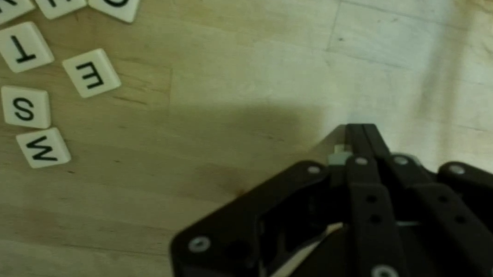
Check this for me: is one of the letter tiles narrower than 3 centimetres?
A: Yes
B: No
A
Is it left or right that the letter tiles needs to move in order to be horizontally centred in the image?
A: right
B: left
A
